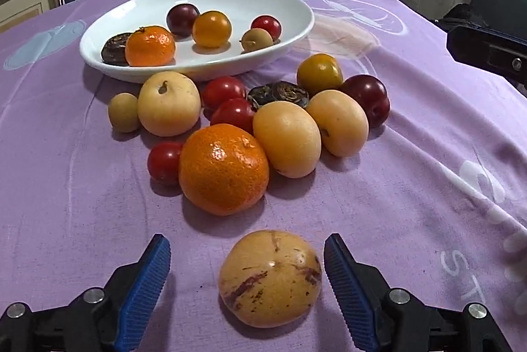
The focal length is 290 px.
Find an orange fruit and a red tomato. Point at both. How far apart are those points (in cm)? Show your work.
Orange fruit: pixel (224, 168), depth ≈ 13.3 cm
Red tomato: pixel (164, 157), depth ≈ 15.9 cm
Difference across the image ≈ 3.7 cm
Depth difference = 15.9 - 13.3 = 2.6 cm
Straight-line distance = √(difference across the image² + depth difference²) = √(3.7² + 2.6²) = 4.5 cm
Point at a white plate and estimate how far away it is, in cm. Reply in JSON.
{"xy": [242, 3], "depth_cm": 35.0}
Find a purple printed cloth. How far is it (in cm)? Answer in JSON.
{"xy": [18, 197], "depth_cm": 16.4}
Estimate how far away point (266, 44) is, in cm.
24.2
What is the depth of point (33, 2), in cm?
87.0
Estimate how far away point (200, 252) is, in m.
0.146
